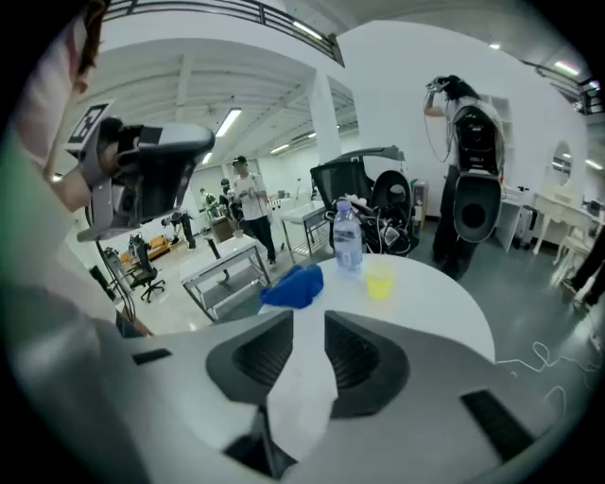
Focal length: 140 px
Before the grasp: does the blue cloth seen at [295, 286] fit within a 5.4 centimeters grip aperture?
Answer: Nope.
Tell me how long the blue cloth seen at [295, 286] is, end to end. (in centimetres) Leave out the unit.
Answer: 13.5
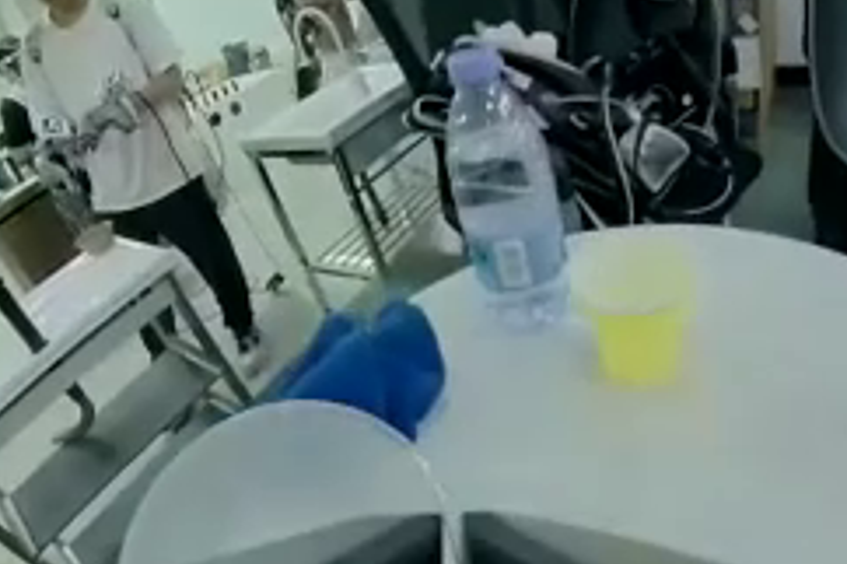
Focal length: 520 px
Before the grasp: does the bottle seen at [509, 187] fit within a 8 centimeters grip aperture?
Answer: Yep.
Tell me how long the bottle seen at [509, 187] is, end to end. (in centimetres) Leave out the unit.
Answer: 19.5
